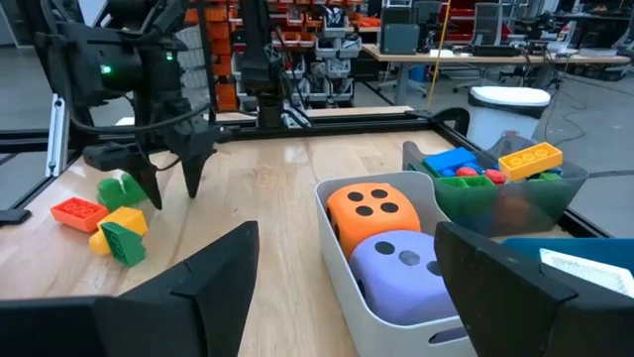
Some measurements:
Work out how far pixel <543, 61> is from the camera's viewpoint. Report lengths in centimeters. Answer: 227.8 cm
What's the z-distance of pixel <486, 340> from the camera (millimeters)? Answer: 79 mm
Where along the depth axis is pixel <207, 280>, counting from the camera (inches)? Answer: 2.6 in
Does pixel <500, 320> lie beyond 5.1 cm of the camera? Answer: yes
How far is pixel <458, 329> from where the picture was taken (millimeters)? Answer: 224 mm
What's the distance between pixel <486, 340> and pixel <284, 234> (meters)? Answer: 0.337 m
